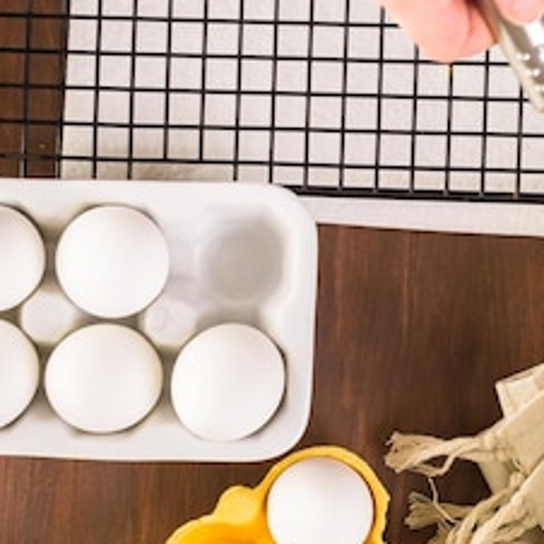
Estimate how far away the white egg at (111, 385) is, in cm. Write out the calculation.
Endpoints: (43, 378), (164, 378)
Physical size ≈ 6.1 cm
Apparent size = 164 - 43 = 121 px
Focal length ≈ 1340 px
Depth = focal length * physical size / apparent size = 1340 * 6.1 / 121 = 67.6 cm
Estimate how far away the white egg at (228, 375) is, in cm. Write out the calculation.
Endpoints: (228, 323), (228, 442)
Physical size ≈ 6.0 cm
Apparent size = 442 - 323 = 119 px
Depth = focal length * physical size / apparent size = 1340 * 6.0 / 119 = 67.6 cm
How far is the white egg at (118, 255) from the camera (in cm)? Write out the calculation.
Endpoints: (54, 261), (169, 261)
Physical size ≈ 5.8 cm
Apparent size = 169 - 54 = 115 px
Depth = focal length * physical size / apparent size = 1340 * 5.8 / 115 = 67.6 cm
